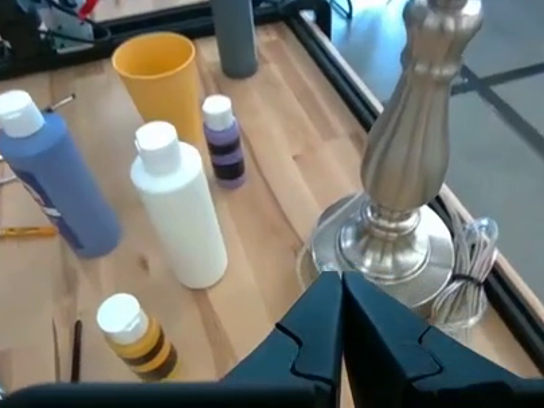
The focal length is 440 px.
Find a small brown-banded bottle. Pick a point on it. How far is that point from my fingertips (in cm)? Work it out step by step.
Where the fingertips would meet: pixel (350, 294), depth ≈ 10.9 cm
Small brown-banded bottle: pixel (141, 345), depth ≈ 28.8 cm
Ahead = object depth - fingertip depth = 28.8 - 10.9 = 17.9 cm
Right of the fingertips ≈ -12.0 cm
Down from the fingertips ≈ 6.5 cm
Straight-line distance = sqrt(ahead^2 + right^2 + down^2) = sqrt(17.9^2 + (-12.0)^2 + 6.5^2) = 22.5 cm
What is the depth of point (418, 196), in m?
0.296
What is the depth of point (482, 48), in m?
2.166
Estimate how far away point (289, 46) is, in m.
0.641
